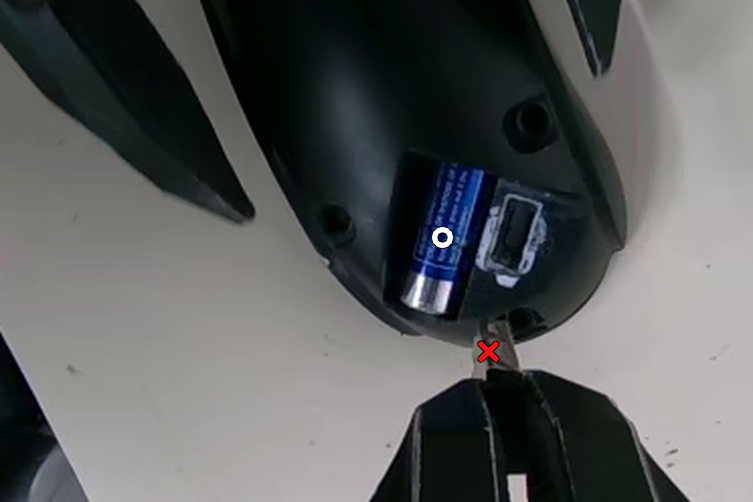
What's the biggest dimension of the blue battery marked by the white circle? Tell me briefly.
0.028 meters.

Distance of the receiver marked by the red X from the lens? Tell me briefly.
About 0.134 meters from the camera.

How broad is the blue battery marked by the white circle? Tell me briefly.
Approximately 0.011 meters.

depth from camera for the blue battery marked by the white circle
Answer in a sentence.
It's about 0.147 meters away.

